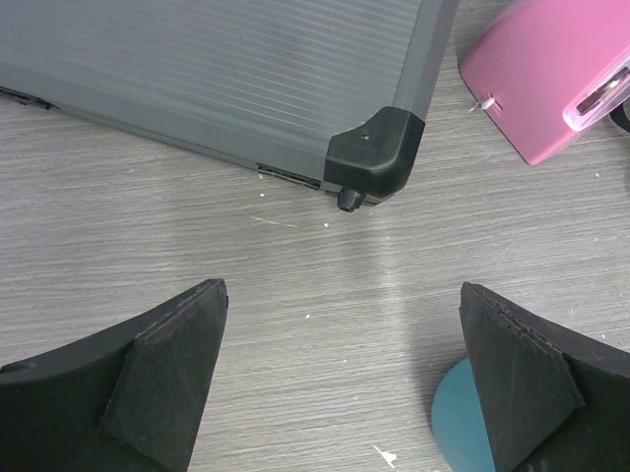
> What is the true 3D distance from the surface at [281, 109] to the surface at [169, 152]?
5.6 in
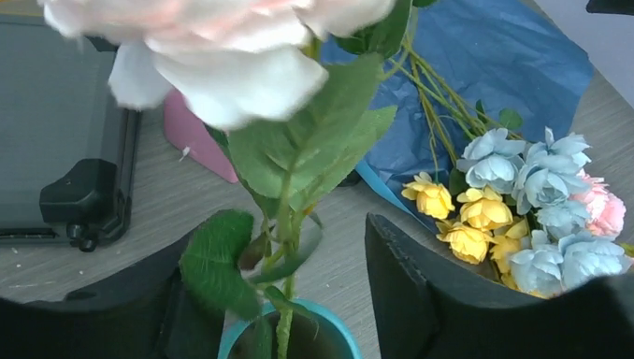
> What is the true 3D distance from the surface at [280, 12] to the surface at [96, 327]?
2.1 in
